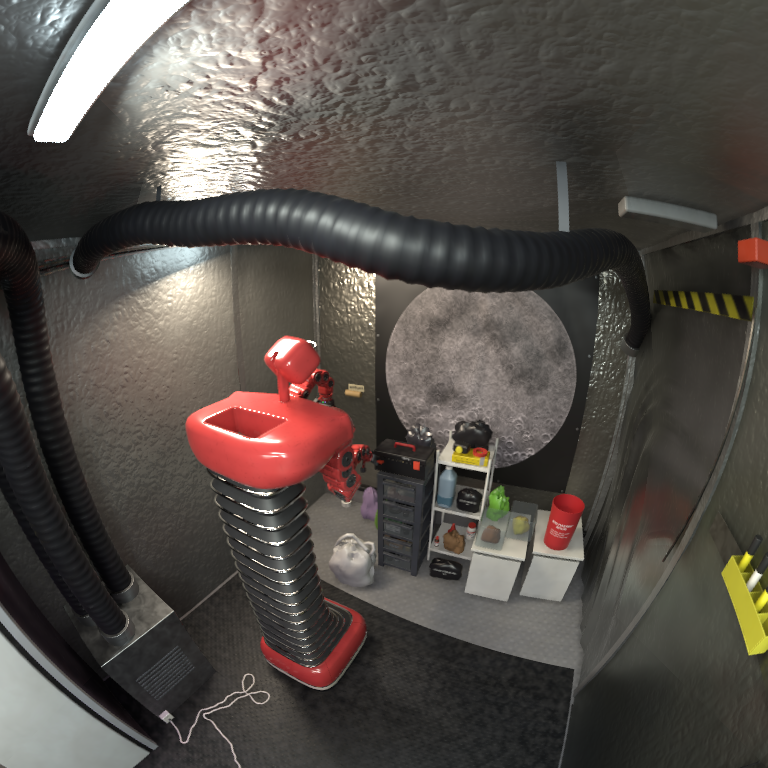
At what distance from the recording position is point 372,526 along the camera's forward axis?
265.9cm

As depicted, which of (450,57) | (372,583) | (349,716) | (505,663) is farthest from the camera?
(372,583)

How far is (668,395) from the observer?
119.2 centimetres

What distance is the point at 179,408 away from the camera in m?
1.619

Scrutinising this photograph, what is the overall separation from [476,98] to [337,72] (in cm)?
21.5

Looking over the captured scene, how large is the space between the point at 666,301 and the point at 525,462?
1.429 meters

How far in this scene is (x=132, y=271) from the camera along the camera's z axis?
1.242 m

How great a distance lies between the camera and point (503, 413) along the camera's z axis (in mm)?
2202

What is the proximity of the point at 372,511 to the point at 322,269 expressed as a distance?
1985 millimetres

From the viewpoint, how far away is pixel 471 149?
60.6 centimetres

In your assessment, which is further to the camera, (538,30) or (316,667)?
(316,667)

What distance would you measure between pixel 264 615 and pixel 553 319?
220.3 cm

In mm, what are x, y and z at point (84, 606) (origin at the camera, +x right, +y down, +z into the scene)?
(-1130, 840, 738)

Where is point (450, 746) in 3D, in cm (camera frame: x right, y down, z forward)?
(31.1, 169.3, 93.2)

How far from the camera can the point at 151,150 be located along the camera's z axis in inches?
17.86

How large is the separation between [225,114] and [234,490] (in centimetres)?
99.6

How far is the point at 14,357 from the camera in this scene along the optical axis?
0.775 metres

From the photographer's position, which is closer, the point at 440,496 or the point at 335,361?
the point at 440,496

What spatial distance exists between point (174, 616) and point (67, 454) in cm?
83.8

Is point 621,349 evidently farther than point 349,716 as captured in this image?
Yes

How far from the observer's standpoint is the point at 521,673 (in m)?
1.294

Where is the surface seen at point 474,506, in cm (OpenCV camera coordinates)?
(57.0, 77.1, 201.5)

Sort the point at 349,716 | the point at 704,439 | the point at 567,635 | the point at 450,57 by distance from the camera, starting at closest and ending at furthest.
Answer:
the point at 450,57
the point at 704,439
the point at 349,716
the point at 567,635
